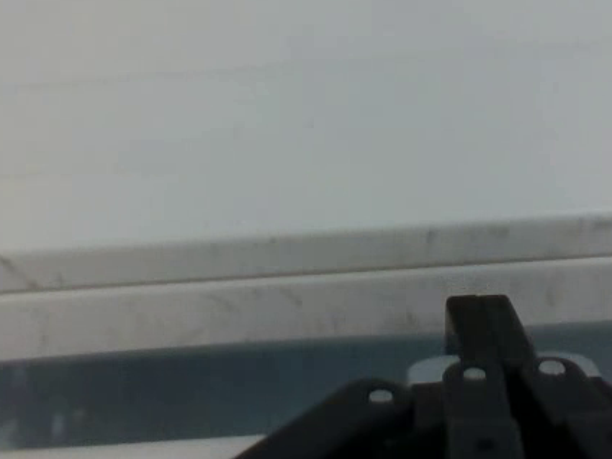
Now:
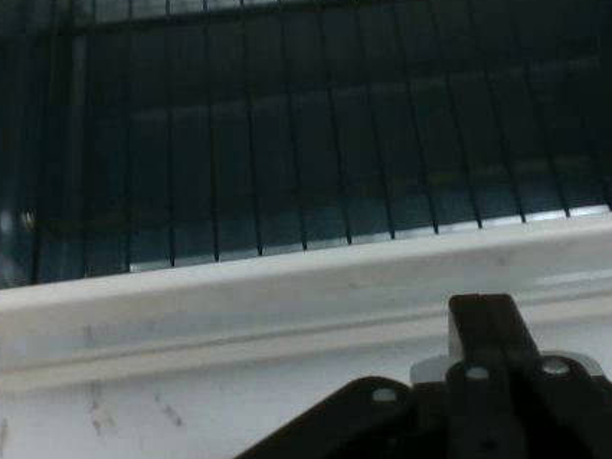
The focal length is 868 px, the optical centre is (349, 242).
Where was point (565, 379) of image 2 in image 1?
on the gripper
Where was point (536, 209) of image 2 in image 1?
hidden
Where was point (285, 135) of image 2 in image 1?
hidden
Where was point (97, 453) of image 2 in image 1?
out of view
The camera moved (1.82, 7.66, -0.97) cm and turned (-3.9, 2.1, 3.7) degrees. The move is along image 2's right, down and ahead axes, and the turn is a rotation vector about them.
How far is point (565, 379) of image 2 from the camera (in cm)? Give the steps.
Same point in image 1: it moves with the camera, so can't triangulate
Depth ≈ 14.4 cm
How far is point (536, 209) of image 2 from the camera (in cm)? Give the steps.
Same point in image 1: hidden, so can't triangulate
Depth ≈ 48.4 cm
